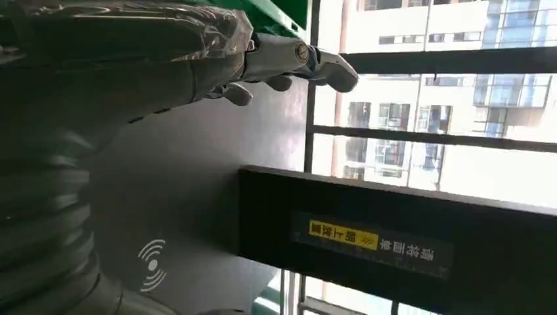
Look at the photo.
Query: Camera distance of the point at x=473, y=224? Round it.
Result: Looks like 32 centimetres.
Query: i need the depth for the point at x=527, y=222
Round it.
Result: 30 centimetres.
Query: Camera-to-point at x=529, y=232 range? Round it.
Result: I'd say 30 centimetres.
